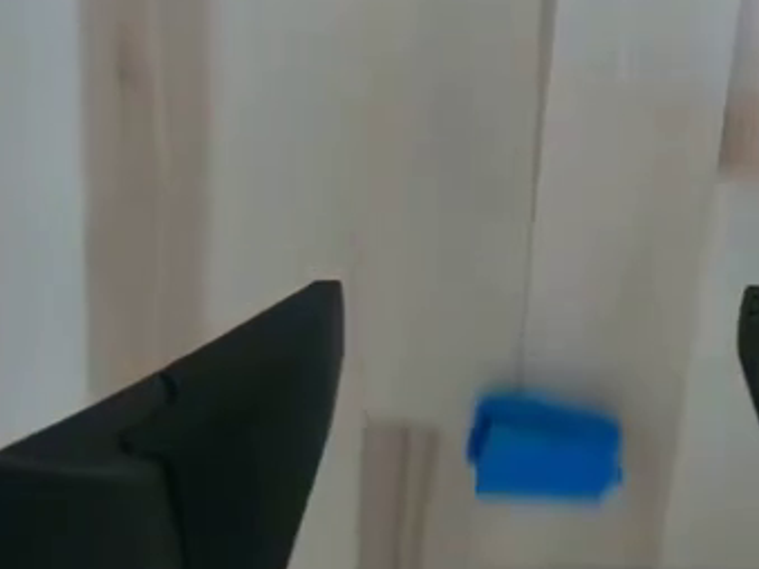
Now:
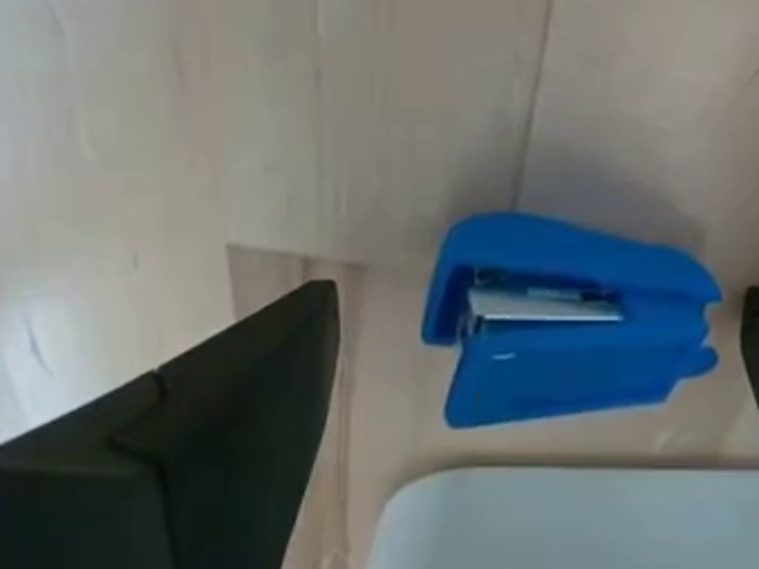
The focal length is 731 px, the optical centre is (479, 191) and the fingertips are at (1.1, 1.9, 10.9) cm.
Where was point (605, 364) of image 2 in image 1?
[561, 465]
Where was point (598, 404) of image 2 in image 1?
[559, 498]
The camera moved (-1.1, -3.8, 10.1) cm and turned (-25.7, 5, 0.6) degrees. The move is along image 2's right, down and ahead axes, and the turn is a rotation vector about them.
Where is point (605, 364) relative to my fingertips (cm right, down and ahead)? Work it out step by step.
Match in image 1: (561, 465)
Lens distortion: small
With the camera's turn undone = (561, 465) rotated by (25.7, -5, -0.6) degrees = (494, 124)
Parallax in y = 124 - 364 = -240 px
Pixels from centre = 124 - 191 = -67 px
Depth = (focal length × move down - pixels from centre × move ahead) / parallax = (731 × (-3.8) - (-67) × 10.1) / (-240) = (-2777.8 - (-676.7)) / (-240) = -2101.1 / (-240) = 8.8 cm
Right of the camera = (x - centre x) × depth / focal length = (605 - 479) × 8.8 / 731 = 1.5 cm
Down from the camera = (y - centre y) × depth / focal length = (364 - 191) × 8.8 / 731 = 2.1 cm
From the fingertips = (right, down, depth) - fingertips = (1.5, 2.1, 8.8) - (1.1, 1.9, 10.9) = (0.4, 0.2, -2.1) cm
Between the fingers? yes
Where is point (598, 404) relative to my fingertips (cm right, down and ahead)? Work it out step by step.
Match in image 1: (559, 498)
Lens distortion: small
With the camera's turn undone = (559, 498) rotated by (25.7, -5, -0.6) degrees = (492, 152)
Parallax in y = 152 - 404 = -252 px
Pixels from centre = 152 - 191 = -39 px
Depth = (focal length × move down - pixels from centre × move ahead) / parallax = (731 × (-3.8) - (-39) × 10.1) / (-252) = (-2777.8 - (-393.9)) / (-252) = -2383.9 / (-252) = 9.5 cm
Right of the camera = (x - centre x) × depth / focal length = (598 - 479) × 9.5 / 731 = 1.5 cm
Down from the camera = (y - centre y) × depth / focal length = (404 - 191) × 9.5 / 731 = 2.8 cm
From the fingertips = (right, down, depth) - fingertips = (1.5, 2.8, 9.5) - (1.1, 1.9, 10.9) = (0.4, 0.9, -1.4) cm
Between the fingers? yes
